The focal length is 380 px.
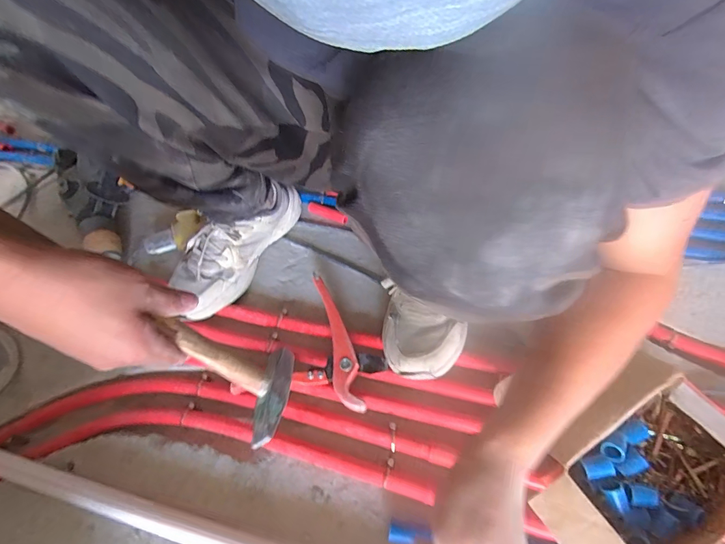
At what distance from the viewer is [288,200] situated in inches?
26.27

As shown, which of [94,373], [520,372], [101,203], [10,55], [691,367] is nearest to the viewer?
[10,55]

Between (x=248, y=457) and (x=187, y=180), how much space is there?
1.126ft

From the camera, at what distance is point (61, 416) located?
558mm

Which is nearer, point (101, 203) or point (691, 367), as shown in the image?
point (691, 367)

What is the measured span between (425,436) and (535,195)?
405 millimetres

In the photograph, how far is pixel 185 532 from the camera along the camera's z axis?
41.1 centimetres

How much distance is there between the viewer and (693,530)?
1.165 feet

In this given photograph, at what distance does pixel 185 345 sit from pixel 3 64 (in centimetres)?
22.5

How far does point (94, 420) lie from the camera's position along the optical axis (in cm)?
54.3

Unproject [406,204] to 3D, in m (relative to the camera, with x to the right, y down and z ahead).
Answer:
(0.017, -0.025, 0.145)

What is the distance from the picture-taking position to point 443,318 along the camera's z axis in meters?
0.503

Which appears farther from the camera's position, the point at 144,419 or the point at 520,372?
the point at 144,419

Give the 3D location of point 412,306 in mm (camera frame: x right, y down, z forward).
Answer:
(66, 46, 507)

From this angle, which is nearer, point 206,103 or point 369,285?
point 206,103

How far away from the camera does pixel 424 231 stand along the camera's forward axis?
0.145m

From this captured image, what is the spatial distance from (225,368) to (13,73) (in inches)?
10.11

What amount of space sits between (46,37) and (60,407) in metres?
0.542

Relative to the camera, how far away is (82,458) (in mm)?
497

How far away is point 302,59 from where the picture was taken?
254 millimetres

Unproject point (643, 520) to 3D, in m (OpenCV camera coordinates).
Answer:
(0.268, 0.237, 0.365)

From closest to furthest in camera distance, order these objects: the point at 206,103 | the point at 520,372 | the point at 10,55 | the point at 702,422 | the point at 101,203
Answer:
the point at 10,55 < the point at 206,103 < the point at 520,372 < the point at 702,422 < the point at 101,203
